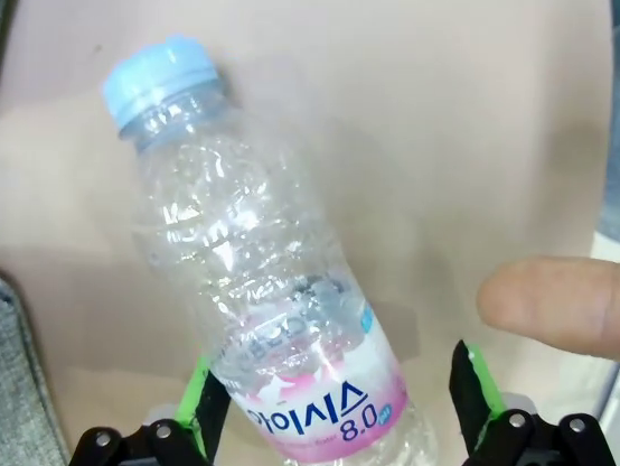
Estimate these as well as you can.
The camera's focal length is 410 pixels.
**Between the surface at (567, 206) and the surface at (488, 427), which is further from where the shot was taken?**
surface at (567, 206)

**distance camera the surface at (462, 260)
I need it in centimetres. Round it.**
14

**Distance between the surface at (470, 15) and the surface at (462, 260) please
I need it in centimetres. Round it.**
9

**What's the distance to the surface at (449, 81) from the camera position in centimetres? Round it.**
13

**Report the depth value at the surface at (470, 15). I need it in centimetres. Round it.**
13

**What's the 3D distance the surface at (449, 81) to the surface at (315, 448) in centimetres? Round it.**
12

